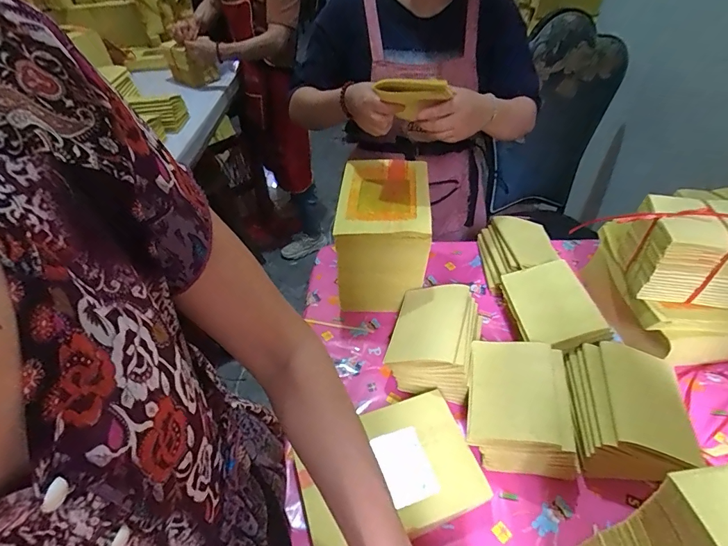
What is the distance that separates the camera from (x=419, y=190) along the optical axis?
71.4 cm

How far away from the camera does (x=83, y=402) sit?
18.0cm

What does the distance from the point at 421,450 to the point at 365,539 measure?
266 mm

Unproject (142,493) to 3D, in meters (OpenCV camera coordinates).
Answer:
(-0.112, 0.112, 0.205)

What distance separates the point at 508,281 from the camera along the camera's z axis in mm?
737

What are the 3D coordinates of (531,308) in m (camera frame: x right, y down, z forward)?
(0.284, 0.060, 0.686)

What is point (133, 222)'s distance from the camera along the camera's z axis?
0.224 metres

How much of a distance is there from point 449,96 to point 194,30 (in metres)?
1.161

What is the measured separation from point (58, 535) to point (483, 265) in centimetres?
77.5

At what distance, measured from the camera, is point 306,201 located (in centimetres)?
195.7

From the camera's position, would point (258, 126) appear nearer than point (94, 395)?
No

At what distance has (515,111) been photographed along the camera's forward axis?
30.48 inches

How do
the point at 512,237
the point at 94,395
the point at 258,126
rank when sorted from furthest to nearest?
the point at 258,126 → the point at 512,237 → the point at 94,395

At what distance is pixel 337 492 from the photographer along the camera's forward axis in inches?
12.47

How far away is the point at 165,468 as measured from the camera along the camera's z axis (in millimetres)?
214

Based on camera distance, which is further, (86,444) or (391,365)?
(391,365)

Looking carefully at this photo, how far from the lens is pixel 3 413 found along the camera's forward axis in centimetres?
15.1

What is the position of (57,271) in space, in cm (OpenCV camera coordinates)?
(-13.4, 0.0, 17.6)

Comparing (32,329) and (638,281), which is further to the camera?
(638,281)

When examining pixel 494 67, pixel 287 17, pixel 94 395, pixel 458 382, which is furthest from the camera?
pixel 287 17

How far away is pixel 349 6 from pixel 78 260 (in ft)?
3.087

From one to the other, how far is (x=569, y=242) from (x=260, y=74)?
4.137 feet

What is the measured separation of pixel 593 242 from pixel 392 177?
47.3 centimetres
